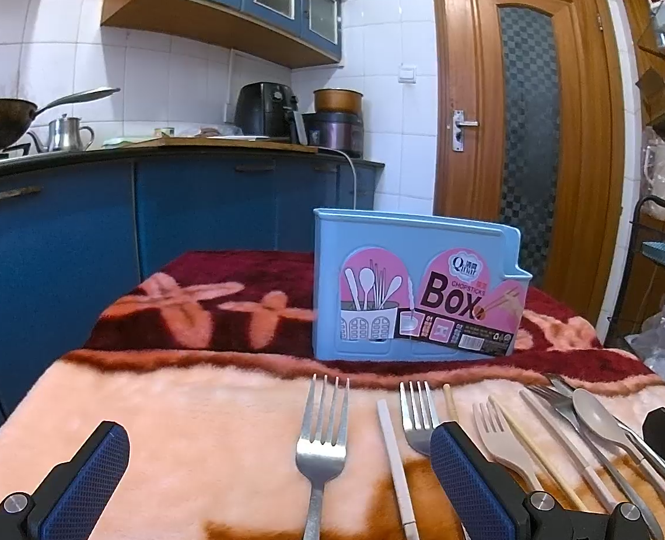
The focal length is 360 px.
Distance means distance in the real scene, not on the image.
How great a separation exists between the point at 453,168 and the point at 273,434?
146.5 cm

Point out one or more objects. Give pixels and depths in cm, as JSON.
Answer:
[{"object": "plush blanket", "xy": [186, 446], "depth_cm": 16.1}]

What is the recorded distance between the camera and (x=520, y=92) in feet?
4.08

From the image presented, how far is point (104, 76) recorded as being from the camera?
91.6 cm

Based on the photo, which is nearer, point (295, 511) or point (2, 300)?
point (295, 511)

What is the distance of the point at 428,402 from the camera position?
21.6cm

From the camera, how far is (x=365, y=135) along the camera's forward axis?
66.31 inches

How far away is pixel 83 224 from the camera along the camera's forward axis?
55.4cm

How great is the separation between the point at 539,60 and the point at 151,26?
5.004ft

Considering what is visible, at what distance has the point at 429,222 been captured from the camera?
0.822 feet

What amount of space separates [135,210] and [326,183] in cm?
77.0

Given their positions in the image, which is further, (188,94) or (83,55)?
(188,94)

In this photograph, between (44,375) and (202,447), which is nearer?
(202,447)

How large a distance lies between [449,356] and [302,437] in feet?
0.51

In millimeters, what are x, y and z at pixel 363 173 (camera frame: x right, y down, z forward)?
(141, -427, 1555)

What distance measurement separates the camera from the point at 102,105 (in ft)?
3.08

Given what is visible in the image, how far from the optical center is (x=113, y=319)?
29.1 cm

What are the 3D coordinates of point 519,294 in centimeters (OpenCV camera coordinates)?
(16.4, 1.6, 28.5)
